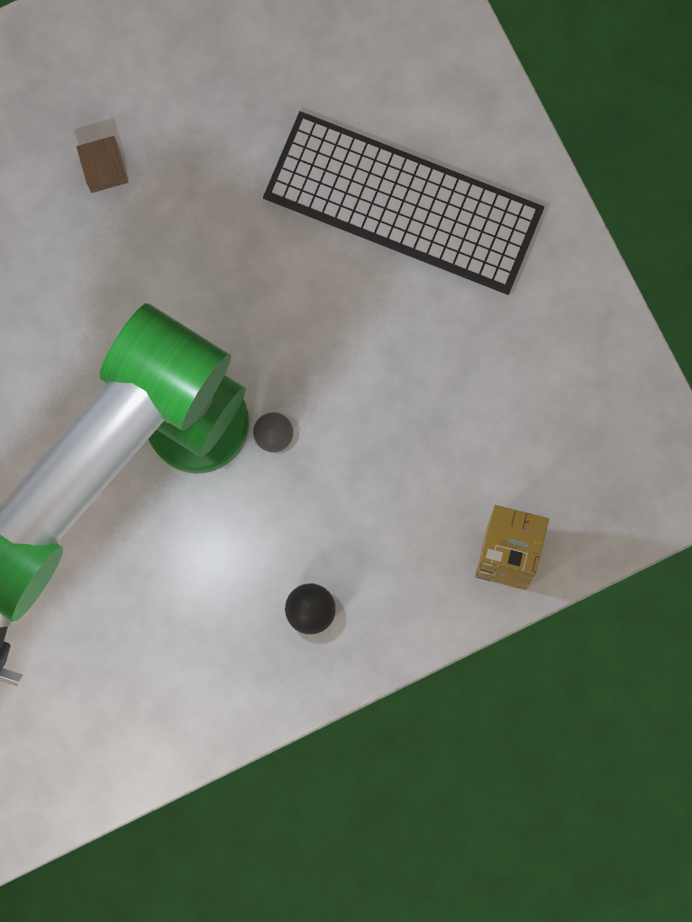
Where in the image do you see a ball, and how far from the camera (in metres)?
(310, 609), 2.971 metres

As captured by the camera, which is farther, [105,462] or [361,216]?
[361,216]

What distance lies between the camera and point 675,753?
3860mm

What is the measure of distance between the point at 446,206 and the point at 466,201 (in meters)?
0.028

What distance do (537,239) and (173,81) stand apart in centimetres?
54.4

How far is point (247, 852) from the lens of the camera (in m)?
3.851

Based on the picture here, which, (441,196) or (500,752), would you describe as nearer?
(441,196)

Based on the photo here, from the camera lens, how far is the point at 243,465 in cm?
306.8

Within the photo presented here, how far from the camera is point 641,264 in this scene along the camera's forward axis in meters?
3.985

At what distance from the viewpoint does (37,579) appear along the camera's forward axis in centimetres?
266.4

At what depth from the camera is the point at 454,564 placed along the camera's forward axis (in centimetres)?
304.3

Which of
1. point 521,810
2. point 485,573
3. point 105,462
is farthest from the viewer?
point 521,810

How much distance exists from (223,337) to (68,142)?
0.345 m

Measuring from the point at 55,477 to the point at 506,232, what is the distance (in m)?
0.783

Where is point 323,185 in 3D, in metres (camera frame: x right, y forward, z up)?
(-0.030, 3.108, 0.374)

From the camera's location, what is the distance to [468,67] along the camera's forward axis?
314.3cm

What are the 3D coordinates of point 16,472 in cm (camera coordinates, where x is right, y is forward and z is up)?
(-44.1, 307.3, -1.5)

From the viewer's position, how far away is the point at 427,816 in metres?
3.853

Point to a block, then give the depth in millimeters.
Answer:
[102, 164], 3079 millimeters
